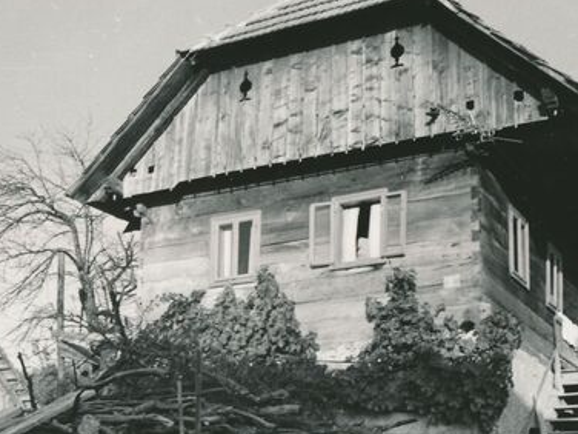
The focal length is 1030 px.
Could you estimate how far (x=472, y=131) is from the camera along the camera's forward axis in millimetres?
15247

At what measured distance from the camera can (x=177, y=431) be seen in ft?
35.4

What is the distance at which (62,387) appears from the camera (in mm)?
15931

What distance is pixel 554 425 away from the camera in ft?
52.4

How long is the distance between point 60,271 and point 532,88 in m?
19.3

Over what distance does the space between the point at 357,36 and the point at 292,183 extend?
2.63 metres

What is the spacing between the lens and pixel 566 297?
1902cm

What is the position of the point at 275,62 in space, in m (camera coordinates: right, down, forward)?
(-0.21, -2.63, 17.92)

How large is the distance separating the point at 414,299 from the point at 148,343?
396 cm

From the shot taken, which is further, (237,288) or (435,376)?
(237,288)

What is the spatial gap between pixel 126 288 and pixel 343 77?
972 cm

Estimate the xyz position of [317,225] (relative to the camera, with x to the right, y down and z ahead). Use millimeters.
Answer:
(462, 139, 16613)

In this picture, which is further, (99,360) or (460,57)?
(460,57)

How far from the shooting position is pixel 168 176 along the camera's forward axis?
1838 cm

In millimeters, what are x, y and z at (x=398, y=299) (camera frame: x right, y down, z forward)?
(1604, 1198, 14893)

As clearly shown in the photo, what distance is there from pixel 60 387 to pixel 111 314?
1.43m

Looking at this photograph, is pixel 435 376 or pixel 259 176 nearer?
pixel 435 376

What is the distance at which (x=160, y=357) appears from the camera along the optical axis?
12.8m

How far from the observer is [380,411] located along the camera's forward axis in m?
14.2

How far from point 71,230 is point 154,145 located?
13.2m

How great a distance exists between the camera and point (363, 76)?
16.8m
